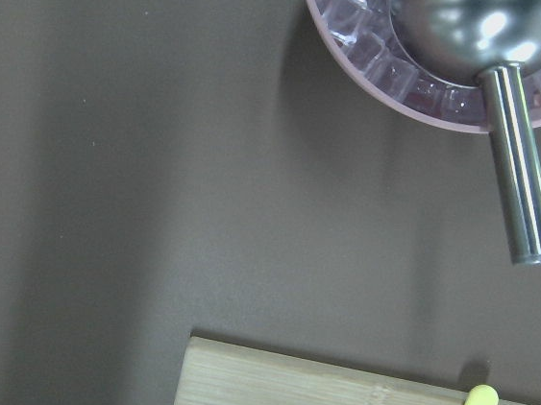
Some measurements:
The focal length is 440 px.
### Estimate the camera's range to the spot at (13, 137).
The depth is 314 millimetres.

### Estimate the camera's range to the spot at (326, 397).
The depth is 331 millimetres.

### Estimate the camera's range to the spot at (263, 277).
The depth is 331 millimetres.

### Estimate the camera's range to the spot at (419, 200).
The depth is 326 millimetres.

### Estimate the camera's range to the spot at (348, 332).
The depth is 338 millimetres.

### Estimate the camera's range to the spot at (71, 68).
The depth is 309 millimetres.

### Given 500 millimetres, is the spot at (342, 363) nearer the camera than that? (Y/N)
Y

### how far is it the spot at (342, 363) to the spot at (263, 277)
90 millimetres

